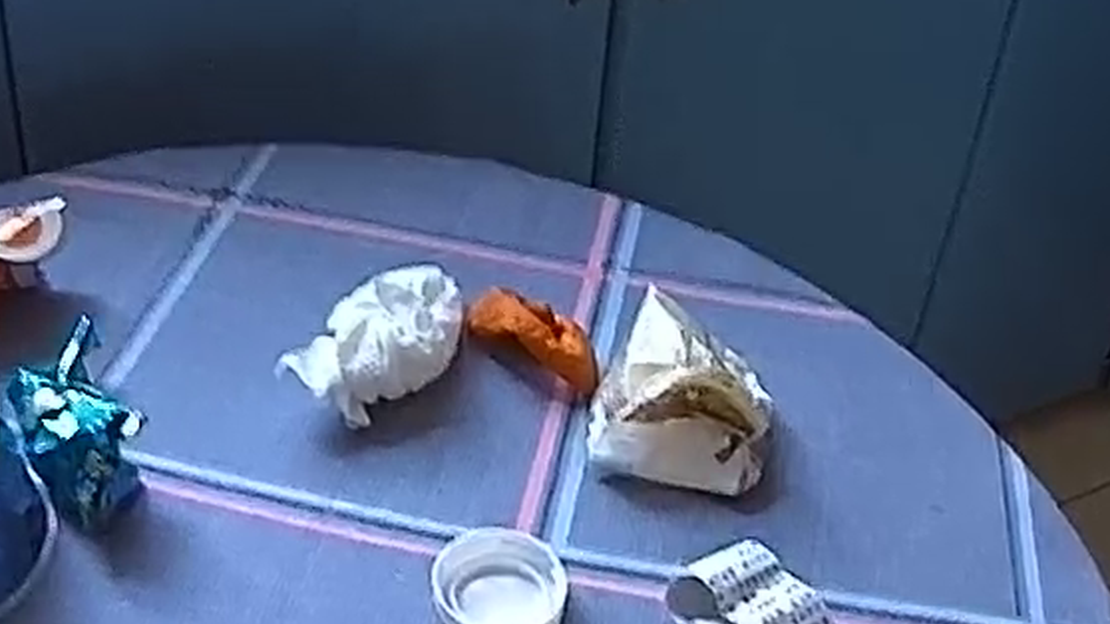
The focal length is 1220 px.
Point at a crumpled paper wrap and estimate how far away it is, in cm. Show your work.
Position in the image: (683, 396)
Edges: (608, 370), (770, 454)
Size in the image = √((770 - 608)² + (454 - 370)²) = 182 px
Actual size ≈ 6.3 cm
Distance from the camera = focal length × actual size / size in the image = 1220 × 6.3 / 182 = 42.2 cm
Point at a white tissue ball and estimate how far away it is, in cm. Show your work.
Position in the image: (384, 336)
Edges: (340, 298), (428, 386)
Size in the image = √((428 - 340)² + (386 - 298)²) = 124 px
Actual size ≈ 4.5 cm
Distance from the camera = focal length × actual size / size in the image = 1220 × 4.5 / 124 = 44.3 cm
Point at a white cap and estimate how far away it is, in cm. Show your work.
Position in the image: (500, 585)
Edges: (432, 593), (569, 593)
Size in the image = 569 - 432 = 137 px
Actual size ≈ 4.2 cm
Distance from the camera = focal length × actual size / size in the image = 1220 × 4.2 / 137 = 37.4 cm
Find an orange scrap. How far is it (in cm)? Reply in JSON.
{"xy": [534, 332], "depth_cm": 44.3}
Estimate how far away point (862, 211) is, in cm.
100.6
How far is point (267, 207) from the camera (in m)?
0.518
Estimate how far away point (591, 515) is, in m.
0.403
